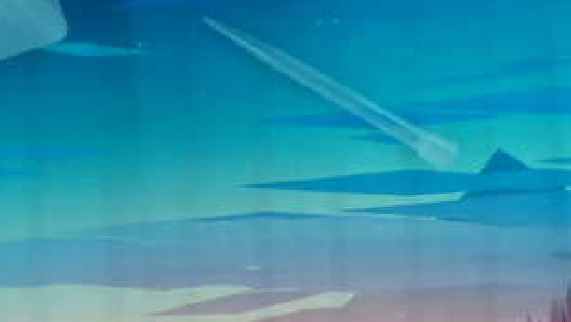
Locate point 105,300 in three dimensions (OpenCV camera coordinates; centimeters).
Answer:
(-9.6, 7.4, 44.1)

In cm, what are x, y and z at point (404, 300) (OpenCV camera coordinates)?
(6.4, 7.5, 44.6)

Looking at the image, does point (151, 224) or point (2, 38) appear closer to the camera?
point (2, 38)

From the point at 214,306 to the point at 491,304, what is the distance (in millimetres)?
148

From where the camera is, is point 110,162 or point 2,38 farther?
point 110,162

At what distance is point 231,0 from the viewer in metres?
0.452

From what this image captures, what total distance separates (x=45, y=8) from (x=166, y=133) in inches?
3.52

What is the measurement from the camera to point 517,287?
1.472 ft

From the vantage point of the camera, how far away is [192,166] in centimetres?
44.6

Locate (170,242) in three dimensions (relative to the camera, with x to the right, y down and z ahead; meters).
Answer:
(-0.061, 0.044, 0.444)

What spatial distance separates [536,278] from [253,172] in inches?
6.35

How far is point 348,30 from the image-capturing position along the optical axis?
0.453 metres

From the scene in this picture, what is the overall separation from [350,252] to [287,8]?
134 millimetres

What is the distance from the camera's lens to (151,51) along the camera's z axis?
449mm

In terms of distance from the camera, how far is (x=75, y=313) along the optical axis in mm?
440

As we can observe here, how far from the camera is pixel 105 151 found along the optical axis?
0.445 m

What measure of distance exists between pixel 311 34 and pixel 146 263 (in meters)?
0.150

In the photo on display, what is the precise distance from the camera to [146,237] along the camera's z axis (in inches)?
17.46

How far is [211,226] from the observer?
1.460 ft

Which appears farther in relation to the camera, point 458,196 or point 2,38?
point 458,196

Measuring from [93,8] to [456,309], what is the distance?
0.821ft
